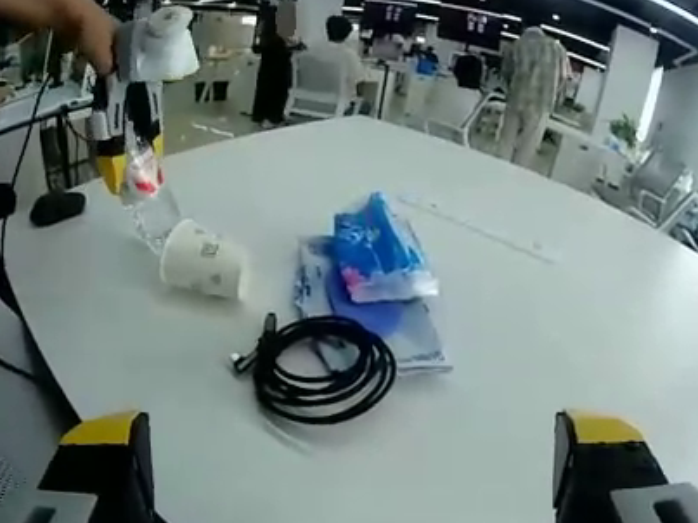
The distance between the camera and the spot at <601, 355> comes out to 348 mm.
The image puts the spot at <456, 451> at a depth of 243 mm.
The camera is separated from the spot at <255, 2> by 4924 mm.
Out of the spot at <613, 90> and the spot at <603, 371>, the one further from the camera is the spot at <613, 90>.
The real-world distance between the spot at <456, 451> and the spot at <461, 390> is approximately 64 mm.
In this image, the depth of the spot at <461, 390> is roughly 296 mm.
In camera coordinates, the spot at <395, 35> has a depth of 3154 mm.
